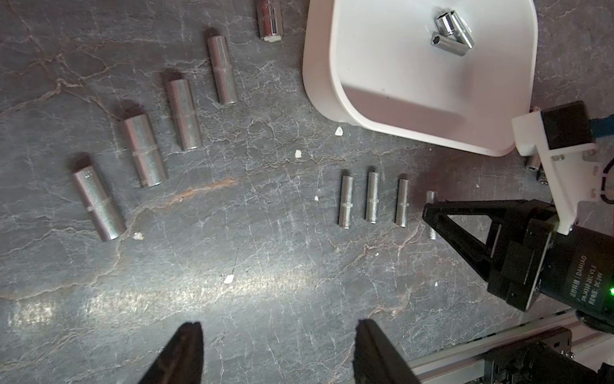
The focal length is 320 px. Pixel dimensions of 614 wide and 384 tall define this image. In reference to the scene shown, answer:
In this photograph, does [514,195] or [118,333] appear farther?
[514,195]

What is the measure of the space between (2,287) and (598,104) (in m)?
0.782

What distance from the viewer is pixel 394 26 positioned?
12.45 inches

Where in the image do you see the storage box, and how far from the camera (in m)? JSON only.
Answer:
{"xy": [328, 87], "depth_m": 0.230}

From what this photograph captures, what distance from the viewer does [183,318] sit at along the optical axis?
0.251 m

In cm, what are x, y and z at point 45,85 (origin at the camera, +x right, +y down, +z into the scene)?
(-16.9, -6.4, 18.3)

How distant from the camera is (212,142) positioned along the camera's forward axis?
0.799 feet

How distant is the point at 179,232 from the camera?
240 mm

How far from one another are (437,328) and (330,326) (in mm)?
157

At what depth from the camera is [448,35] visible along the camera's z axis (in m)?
0.348

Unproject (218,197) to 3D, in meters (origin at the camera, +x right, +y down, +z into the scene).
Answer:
(-0.072, 0.003, 0.252)

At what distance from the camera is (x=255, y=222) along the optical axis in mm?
272

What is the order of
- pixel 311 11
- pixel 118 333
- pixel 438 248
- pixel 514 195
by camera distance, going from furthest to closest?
pixel 514 195 > pixel 438 248 > pixel 311 11 > pixel 118 333

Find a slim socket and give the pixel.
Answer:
(432, 232)

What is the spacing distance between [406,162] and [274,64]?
0.177 meters

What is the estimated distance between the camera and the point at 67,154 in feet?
0.641

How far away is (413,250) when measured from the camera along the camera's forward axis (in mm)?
373

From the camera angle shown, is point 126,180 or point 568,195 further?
point 568,195

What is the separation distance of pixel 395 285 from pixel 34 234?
1.074 feet
